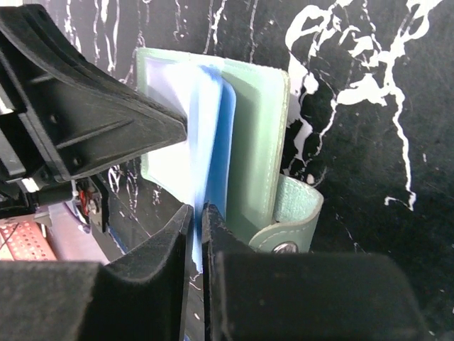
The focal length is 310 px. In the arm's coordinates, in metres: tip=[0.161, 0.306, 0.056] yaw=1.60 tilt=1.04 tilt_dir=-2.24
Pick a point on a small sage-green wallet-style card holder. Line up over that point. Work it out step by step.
Small sage-green wallet-style card holder: at (273, 202)
Going straight down, the gripper lands at: (256, 191)
Gap right in the image ≈ 0.030 m
Gap up in the image ≈ 0.007 m (measured in the arm's xy plane; from this camera angle, the point appears below the landing spot)
Image right, in the arm's axes = (cos(yaw), sin(yaw)) = (cos(1.60), sin(1.60)) = (-0.029, 1.000)
Image up, in the arm's axes = (-sin(yaw), cos(yaw)) = (-1.000, -0.029)
Move = gap right × image right + gap up × image up = 0.030 × (-0.029, 1.000) + 0.007 × (-1.000, -0.029) = (-0.008, 0.030) m
Target = tip + move = (0.161, 0.306) + (-0.008, 0.030) = (0.153, 0.336) m
Length of the move = √((-0.008)² + 0.030²) = 0.031 m
Already lined up (within 0.02 m)? 0.031 ≥ 0.02, so no
